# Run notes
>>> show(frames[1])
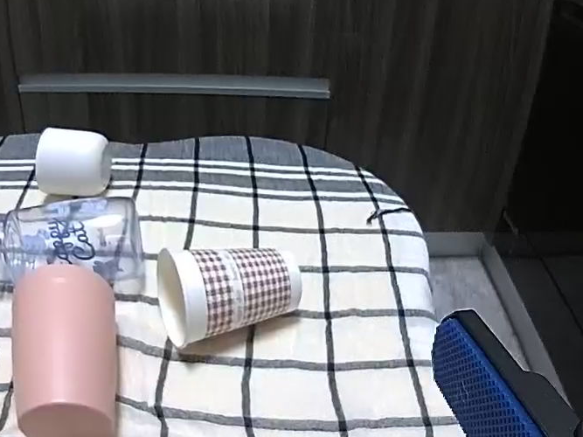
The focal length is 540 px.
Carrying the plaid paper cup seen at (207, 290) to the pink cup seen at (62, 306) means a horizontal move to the left in the frame.
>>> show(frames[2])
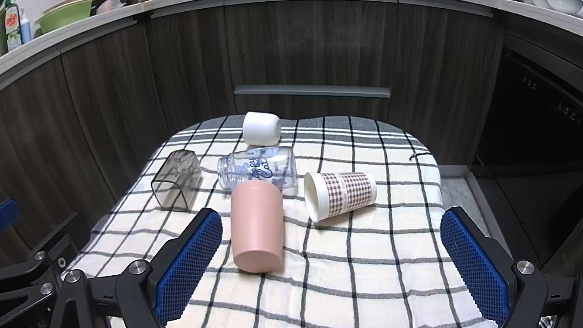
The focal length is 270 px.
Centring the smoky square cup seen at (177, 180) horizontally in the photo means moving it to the right.
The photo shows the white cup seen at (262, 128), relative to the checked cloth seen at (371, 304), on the left.
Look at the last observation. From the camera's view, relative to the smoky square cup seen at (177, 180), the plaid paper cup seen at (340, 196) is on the right.
